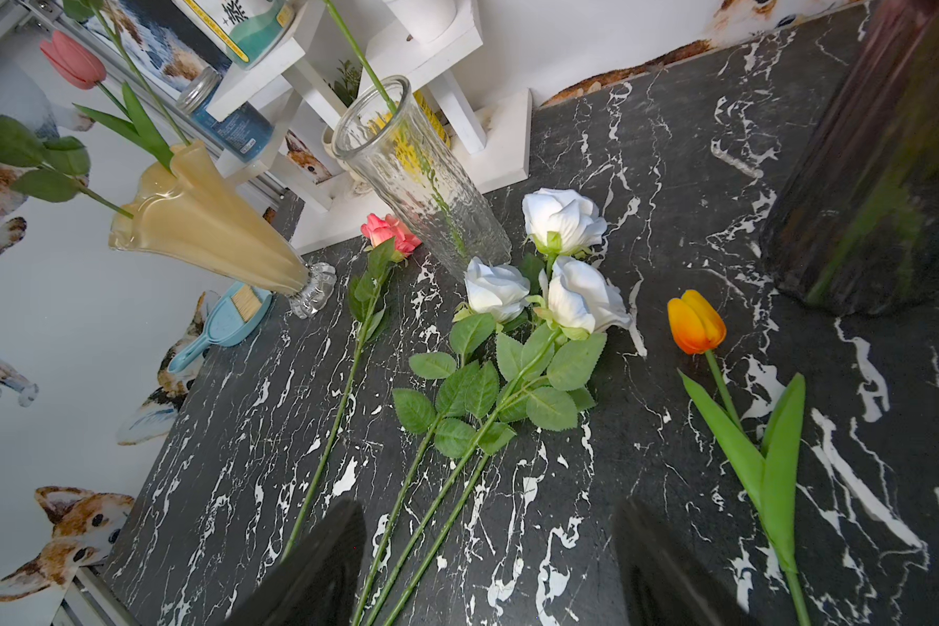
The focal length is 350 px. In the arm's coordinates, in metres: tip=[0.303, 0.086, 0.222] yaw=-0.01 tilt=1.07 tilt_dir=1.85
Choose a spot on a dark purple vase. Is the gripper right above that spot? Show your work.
Dark purple vase: pixel (884, 160)
Spot straight below the gripper: (623, 533)
Error right in the image ≈ 0.162 m
Error up in the image ≈ 0.137 m
Image right, in the arm's axes = (cos(yaw), sin(yaw)) = (cos(-0.01), sin(-0.01)) = (1.000, -0.010)
Image up, in the arm's axes = (-sin(yaw), cos(yaw)) = (0.010, 1.000)
Move = error right × image right + error up × image up = 0.162 × (1.000, -0.010) + 0.137 × (0.010, 1.000) = (0.163, 0.135) m
Target = tip + move = (0.303, 0.086) + (0.163, 0.135) = (0.466, 0.221) m
Length of the move = √(0.163² + 0.135²) = 0.212 m
Lined up (within 0.02 m)? 0.212 ≥ 0.02, so no
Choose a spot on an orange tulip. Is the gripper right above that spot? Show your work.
Orange tulip: pixel (696, 323)
Spot straight below the gripper: (623, 533)
Error right in the image ≈ 0.080 m
Error up in the image ≈ 0.123 m
Image right, in the arm's axes = (cos(yaw), sin(yaw)) = (cos(-0.01), sin(-0.01)) = (1.000, -0.010)
Image up, in the arm's axes = (-sin(yaw), cos(yaw)) = (0.010, 1.000)
Move = error right × image right + error up × image up = 0.080 × (1.000, -0.010) + 0.123 × (0.010, 1.000) = (0.081, 0.122) m
Target = tip + move = (0.303, 0.086) + (0.081, 0.122) = (0.384, 0.208) m
Length of the move = √(0.081² + 0.122²) = 0.146 m
Lined up (within 0.02 m)? 0.146 ≥ 0.02, so no
